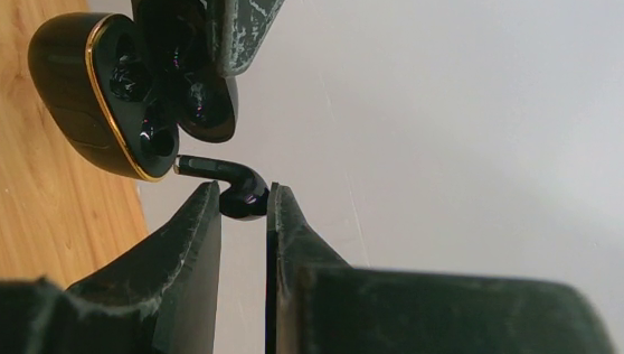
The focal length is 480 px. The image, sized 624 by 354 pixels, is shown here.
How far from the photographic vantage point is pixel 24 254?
13.27 inches

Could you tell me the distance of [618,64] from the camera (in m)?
0.48

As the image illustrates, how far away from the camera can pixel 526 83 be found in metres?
0.49

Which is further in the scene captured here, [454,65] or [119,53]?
[454,65]

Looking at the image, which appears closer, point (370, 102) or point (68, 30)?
point (68, 30)

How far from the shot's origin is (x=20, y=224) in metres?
0.34

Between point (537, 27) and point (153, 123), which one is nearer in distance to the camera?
point (153, 123)

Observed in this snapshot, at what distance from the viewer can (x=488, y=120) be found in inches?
19.72

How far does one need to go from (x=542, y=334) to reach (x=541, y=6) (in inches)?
20.59

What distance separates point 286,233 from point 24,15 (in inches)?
16.16

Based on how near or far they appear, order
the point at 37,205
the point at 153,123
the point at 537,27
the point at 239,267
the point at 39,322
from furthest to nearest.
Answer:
the point at 239,267
the point at 537,27
the point at 37,205
the point at 153,123
the point at 39,322

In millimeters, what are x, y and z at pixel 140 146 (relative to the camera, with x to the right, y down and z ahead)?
(-50, -9, 135)

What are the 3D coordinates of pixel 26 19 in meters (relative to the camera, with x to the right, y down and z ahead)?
(-0.255, -0.140, 0.391)

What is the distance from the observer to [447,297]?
34 mm

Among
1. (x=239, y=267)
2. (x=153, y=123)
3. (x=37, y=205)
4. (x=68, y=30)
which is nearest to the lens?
(x=68, y=30)

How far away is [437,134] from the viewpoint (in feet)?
1.66

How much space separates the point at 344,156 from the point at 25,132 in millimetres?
308

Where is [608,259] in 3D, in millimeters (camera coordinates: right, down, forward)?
(289, 79, 513)

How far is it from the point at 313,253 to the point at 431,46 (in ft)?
1.46

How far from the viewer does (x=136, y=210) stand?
529 millimetres

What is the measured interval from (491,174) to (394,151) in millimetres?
98

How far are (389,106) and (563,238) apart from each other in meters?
0.21

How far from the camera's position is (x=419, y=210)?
52.0 centimetres
